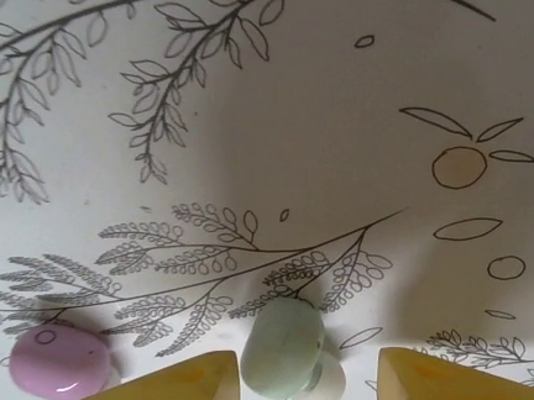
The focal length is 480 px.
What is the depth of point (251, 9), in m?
0.07
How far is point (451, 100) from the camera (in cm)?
7.3
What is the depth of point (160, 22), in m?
0.07
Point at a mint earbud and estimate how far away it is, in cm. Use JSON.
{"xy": [282, 343], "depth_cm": 9.0}
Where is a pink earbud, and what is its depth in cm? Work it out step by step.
Position in the image: (61, 361)
Edge pixels: (12, 347), (112, 378)
Size in the image = √((112 - 12)² + (378 - 347)²) = 105 px
True size ≈ 2.3 cm
Distance from the camera = focal length · true size / size in the image = 480 · 2.3 / 105 = 10.5 cm
